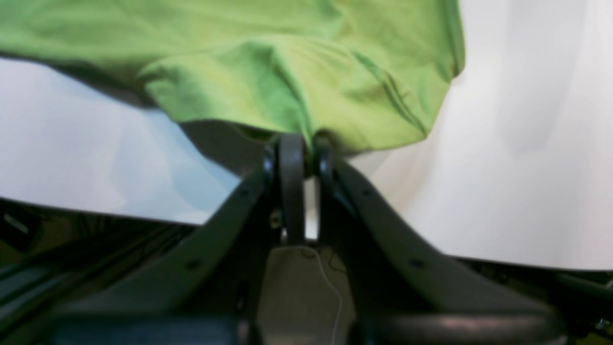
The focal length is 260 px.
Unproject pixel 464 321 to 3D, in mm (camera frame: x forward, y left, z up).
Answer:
(38, -23, -22)

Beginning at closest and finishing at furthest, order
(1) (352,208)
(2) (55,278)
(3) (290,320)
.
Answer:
(1) (352,208) → (2) (55,278) → (3) (290,320)

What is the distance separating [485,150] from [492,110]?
0.034 m

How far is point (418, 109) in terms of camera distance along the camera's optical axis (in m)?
0.180

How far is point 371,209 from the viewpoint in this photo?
2.99 inches

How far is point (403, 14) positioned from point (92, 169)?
0.730ft

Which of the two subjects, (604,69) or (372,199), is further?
(604,69)

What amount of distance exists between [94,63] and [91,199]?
0.253ft

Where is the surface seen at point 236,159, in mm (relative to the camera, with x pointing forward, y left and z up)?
(171, 46, 9)

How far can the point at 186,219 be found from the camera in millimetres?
164

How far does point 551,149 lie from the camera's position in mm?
233

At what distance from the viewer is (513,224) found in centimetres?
22.3

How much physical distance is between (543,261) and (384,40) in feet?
0.779

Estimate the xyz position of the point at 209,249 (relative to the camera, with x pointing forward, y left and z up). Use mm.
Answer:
(62, 23, -18)

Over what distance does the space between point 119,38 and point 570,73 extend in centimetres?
36.1

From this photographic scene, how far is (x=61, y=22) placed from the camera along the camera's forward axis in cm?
14.0

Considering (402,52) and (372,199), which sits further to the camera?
(402,52)

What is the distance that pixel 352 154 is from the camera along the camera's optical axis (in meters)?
0.186

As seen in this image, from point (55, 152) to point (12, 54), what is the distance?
2.27 inches

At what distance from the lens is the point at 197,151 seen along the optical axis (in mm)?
166

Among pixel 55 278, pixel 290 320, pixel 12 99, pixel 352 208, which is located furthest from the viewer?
pixel 290 320

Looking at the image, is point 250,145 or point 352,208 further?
point 250,145

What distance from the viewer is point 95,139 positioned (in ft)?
0.502
